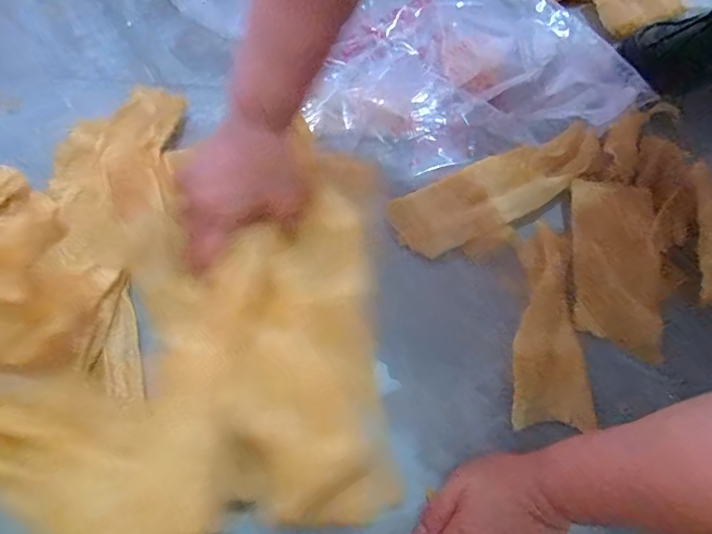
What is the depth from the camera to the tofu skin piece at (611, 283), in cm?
48.7
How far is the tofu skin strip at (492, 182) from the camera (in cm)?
50.5
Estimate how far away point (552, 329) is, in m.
0.452
